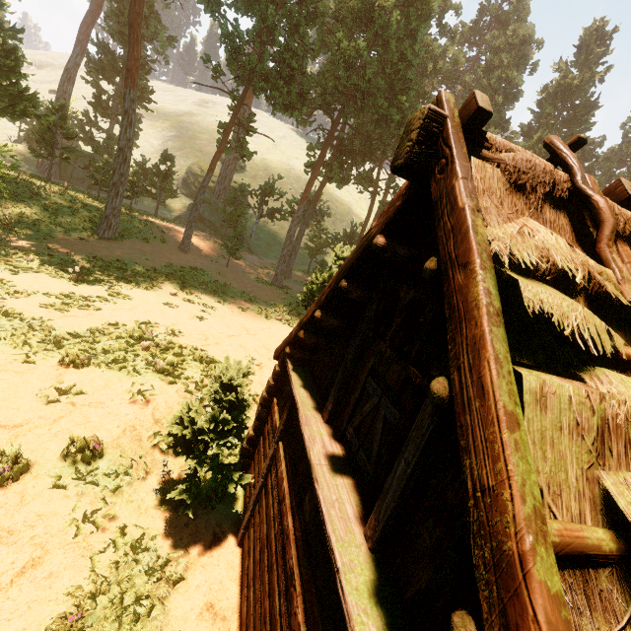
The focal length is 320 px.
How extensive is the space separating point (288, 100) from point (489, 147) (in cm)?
2278

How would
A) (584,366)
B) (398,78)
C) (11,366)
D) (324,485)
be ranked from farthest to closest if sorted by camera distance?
(398,78), (11,366), (324,485), (584,366)

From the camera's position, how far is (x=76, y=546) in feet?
17.3

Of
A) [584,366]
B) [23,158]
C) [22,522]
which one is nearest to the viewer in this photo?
[584,366]

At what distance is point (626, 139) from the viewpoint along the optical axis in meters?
38.7

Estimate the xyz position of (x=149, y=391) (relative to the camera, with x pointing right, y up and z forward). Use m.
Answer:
(-4.49, -2.06, 8.52)

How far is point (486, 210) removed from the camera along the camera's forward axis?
2557 mm

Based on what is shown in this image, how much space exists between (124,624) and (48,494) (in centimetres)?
261

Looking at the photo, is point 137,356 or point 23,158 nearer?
point 137,356

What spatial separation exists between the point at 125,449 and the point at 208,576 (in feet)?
10.5

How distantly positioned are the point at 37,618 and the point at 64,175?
4090 cm

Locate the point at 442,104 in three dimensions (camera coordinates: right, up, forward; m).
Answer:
(1.24, 2.07, 3.09)

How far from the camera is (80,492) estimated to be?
592cm

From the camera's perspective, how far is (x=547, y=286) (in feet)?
7.49

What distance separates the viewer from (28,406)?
6918 mm

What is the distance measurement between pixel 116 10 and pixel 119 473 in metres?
46.2

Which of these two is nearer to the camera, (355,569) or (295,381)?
(355,569)

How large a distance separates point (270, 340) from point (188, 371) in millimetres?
7337

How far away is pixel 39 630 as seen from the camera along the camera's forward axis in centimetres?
433

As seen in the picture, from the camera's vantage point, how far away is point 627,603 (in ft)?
4.76

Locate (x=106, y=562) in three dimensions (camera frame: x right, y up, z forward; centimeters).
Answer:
(-351, -415, 530)

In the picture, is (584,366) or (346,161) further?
(346,161)

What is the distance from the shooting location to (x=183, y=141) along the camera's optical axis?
5894 centimetres
